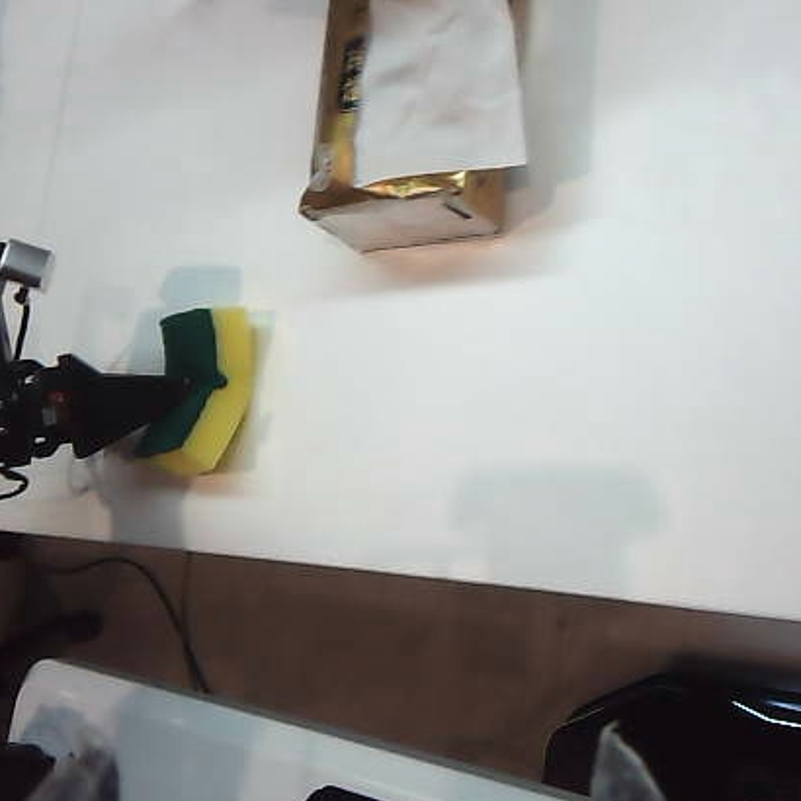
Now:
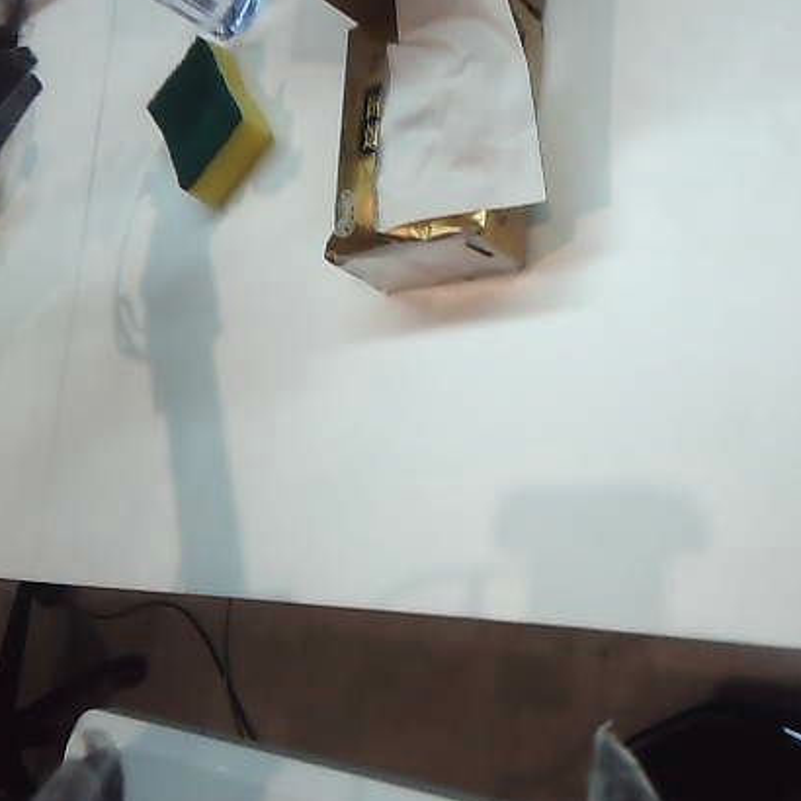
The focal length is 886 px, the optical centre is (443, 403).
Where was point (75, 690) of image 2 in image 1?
[28, 642]
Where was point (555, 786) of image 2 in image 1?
[508, 748]
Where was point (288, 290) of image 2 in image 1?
[260, 244]
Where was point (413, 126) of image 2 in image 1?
[394, 81]
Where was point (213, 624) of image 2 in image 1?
[170, 580]
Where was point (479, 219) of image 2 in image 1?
[458, 180]
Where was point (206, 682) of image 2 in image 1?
[162, 640]
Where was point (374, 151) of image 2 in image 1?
[354, 105]
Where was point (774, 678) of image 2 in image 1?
[724, 652]
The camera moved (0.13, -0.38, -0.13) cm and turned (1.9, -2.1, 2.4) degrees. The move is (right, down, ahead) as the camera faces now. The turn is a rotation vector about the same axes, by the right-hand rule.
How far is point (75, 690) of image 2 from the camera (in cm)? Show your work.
Same point in image 1: (28, 642)
Lens distortion: small
Without the rotation = (28, 642) rotated by (-1.9, 2.1, -2.4) degrees = (74, 686)
Parallax in y = 686 - 690 = -4 px, too small to triangulate
Estimated depth ≈ 187.0 cm
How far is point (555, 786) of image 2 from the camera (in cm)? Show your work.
Same point in image 1: (508, 748)
Lens distortion: small
Without the rotation = (508, 748) rotated by (-1.9, 2.1, -2.4) degrees = (557, 780)
Parallax in y = 780 - 786 = -6 px, too small to triangulate
Estimated depth ≈ 123.4 cm
